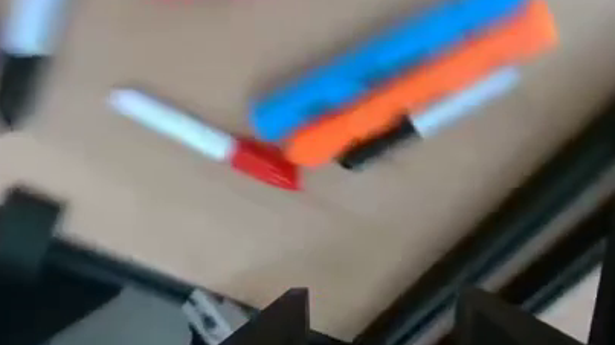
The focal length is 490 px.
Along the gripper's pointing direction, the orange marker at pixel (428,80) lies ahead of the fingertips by 12.0 centimeters.
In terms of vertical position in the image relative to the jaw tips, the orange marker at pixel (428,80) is further up.
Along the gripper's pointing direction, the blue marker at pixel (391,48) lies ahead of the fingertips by 11.9 centimeters.
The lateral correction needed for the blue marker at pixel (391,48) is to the right.
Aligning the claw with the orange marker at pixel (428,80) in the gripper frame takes 3.1 centimeters right and 3.8 centimeters up.
